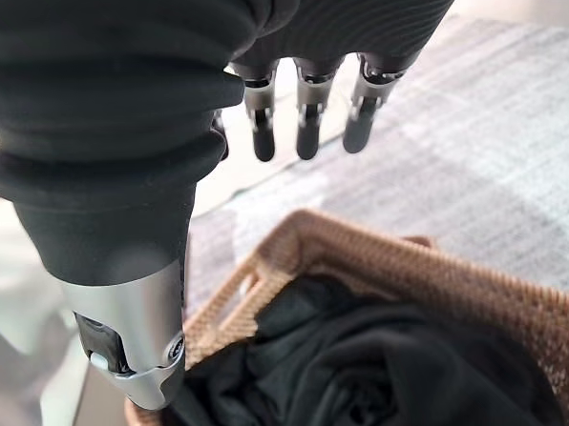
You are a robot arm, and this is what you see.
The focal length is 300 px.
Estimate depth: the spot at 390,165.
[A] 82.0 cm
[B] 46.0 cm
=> A
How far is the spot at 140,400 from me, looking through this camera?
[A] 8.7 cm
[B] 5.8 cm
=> A
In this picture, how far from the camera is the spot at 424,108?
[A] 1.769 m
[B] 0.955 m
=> B
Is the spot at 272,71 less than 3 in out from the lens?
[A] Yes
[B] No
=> B
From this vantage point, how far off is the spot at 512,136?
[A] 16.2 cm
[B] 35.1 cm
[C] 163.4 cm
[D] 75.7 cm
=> D
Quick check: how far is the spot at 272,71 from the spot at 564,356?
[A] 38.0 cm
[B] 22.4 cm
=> A
